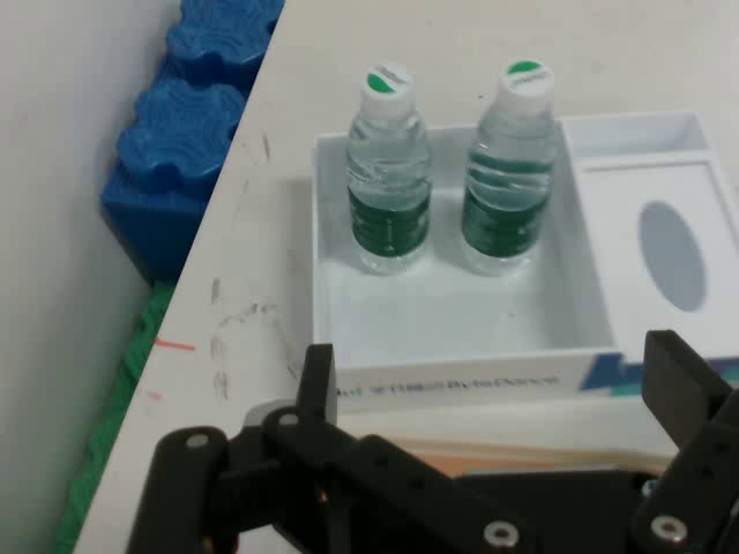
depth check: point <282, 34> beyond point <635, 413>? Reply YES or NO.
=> YES
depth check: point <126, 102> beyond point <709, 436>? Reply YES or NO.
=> YES
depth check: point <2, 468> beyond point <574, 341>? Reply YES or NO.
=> YES
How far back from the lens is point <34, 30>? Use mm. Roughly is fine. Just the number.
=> 582
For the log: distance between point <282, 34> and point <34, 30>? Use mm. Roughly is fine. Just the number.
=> 237
